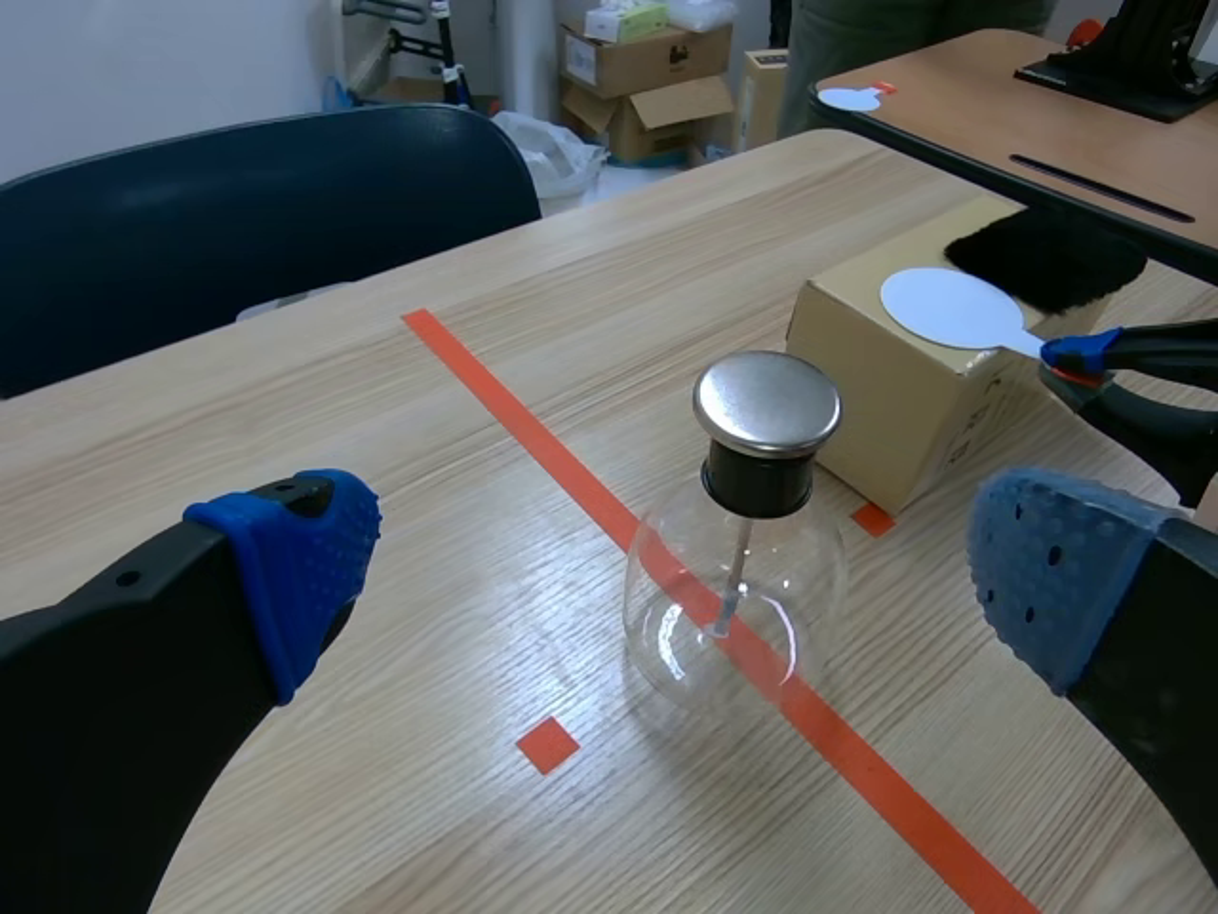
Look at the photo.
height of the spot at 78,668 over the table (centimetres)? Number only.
25.2
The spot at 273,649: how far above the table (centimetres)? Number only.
23.2
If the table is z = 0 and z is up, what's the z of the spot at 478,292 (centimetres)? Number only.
0.0
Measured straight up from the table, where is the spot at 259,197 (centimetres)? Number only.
3.7
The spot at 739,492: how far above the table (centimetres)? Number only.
12.4
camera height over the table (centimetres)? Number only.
31.3
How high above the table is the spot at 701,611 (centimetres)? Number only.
6.4
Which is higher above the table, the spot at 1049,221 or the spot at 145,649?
spot at 145,649
